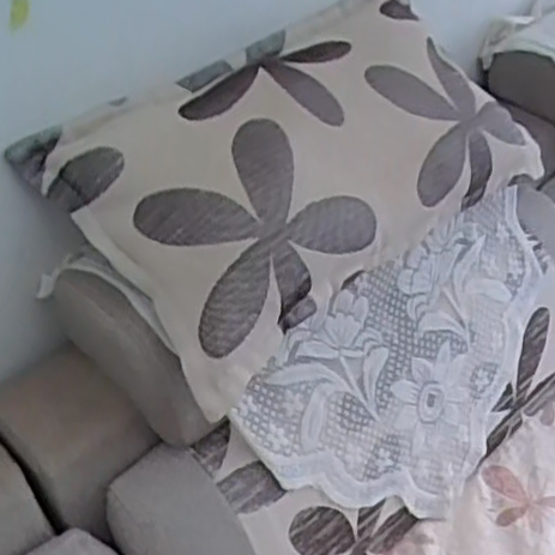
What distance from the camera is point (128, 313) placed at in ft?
2.795

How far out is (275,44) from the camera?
104.5 centimetres

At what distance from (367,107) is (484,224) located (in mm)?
314

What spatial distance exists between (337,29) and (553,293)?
21.17 inches

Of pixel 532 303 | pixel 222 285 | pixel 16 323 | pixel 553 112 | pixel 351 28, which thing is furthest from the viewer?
pixel 553 112

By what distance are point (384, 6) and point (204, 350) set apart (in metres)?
0.553

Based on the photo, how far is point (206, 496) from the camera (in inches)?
35.01

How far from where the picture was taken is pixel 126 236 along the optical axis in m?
0.848

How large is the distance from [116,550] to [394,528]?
40.6 centimetres

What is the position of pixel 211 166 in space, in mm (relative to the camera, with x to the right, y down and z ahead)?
(-71, -121, 850)

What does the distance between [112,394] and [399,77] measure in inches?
20.82

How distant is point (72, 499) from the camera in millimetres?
873

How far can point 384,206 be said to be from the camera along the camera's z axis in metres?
0.940

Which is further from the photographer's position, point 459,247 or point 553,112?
point 553,112

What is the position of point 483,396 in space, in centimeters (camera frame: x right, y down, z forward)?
(31.0, 17.8, 116.0)

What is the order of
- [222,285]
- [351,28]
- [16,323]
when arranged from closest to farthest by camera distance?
[222,285] < [16,323] < [351,28]

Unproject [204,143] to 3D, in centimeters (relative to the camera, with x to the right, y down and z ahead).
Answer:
(-8.1, -14.8, 86.4)

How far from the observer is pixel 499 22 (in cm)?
142.0

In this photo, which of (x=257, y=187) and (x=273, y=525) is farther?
(x=273, y=525)

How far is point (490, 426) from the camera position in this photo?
1178 millimetres

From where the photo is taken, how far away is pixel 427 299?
109.3 cm

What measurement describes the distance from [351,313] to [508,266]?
0.316m

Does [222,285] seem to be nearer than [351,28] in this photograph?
Yes
